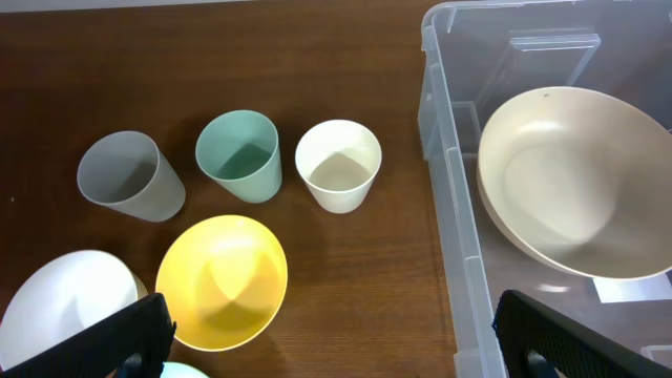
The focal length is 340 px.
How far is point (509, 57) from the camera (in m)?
0.346
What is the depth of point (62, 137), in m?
0.430
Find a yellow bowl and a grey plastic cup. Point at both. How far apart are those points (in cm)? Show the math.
Yellow bowl: at (223, 271), depth ≈ 35.0 cm
Grey plastic cup: at (129, 183), depth ≈ 35.9 cm
Difference across the image ≈ 13.7 cm
Depth difference = 35.9 - 35.0 = 0.9 cm
Straight-line distance = √(difference across the image² + depth difference²) = √(13.7² + 0.9²) = 13.7 cm
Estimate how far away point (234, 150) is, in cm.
37.1
